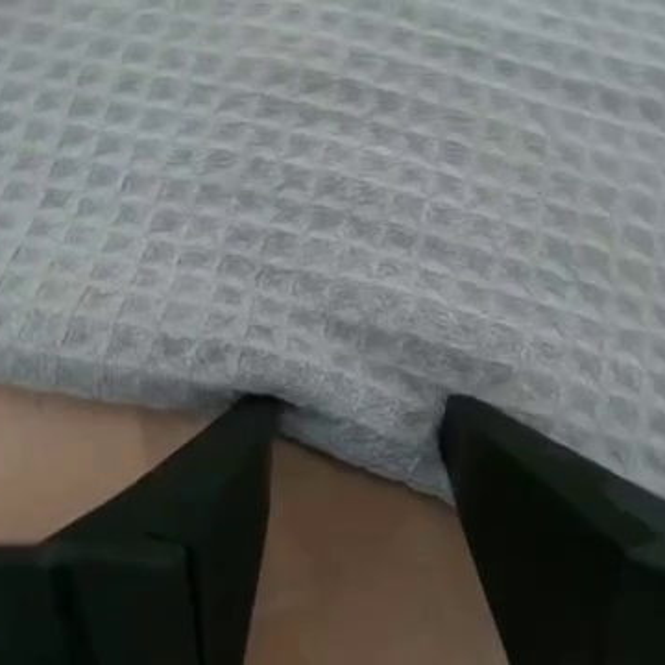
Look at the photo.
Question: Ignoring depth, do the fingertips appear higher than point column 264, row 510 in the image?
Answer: yes

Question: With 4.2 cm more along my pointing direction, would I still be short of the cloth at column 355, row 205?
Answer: no

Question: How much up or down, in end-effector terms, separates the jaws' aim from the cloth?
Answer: 3.8 cm up

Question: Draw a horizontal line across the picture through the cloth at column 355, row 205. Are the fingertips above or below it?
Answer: below

